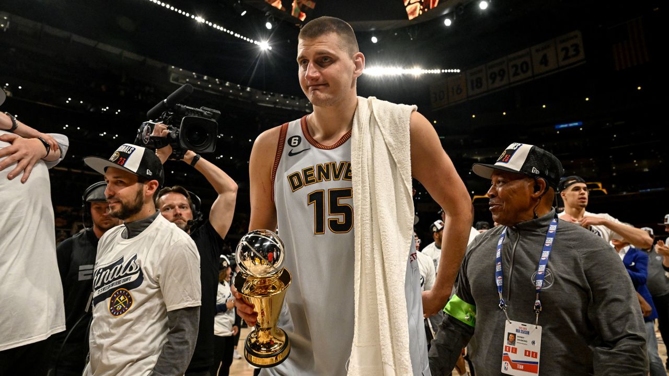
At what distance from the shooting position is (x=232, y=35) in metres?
14.4

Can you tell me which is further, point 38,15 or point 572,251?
point 38,15

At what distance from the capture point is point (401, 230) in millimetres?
1583

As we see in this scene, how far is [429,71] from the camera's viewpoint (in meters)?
16.6

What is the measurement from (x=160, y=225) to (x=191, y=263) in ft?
1.13

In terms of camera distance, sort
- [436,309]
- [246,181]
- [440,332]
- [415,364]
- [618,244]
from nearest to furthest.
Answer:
[415,364]
[436,309]
[440,332]
[618,244]
[246,181]

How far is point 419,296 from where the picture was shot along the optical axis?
164cm

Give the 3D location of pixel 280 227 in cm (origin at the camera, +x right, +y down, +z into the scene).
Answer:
(-22, 16, 173)

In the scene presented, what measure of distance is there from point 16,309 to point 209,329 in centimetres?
141

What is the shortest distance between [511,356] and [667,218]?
5.48 metres

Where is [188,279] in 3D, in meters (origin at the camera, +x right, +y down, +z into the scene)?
(-0.77, 0.48, 2.27)

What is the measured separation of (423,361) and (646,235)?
9.87ft

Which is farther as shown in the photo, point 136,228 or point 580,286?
point 136,228

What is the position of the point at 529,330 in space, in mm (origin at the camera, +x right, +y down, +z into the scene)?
(933, 685, 2055)

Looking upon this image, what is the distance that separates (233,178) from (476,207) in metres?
9.39

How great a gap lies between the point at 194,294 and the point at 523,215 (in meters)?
1.83

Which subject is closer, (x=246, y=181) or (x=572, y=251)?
(x=572, y=251)

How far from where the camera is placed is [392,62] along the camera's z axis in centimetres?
1598

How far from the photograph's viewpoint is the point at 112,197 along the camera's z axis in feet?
8.32

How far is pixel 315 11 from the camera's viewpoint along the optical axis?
1093 centimetres

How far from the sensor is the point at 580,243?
6.85ft

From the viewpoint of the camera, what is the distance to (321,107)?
5.59 feet

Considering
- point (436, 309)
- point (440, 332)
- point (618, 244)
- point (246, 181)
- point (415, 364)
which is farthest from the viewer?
point (246, 181)
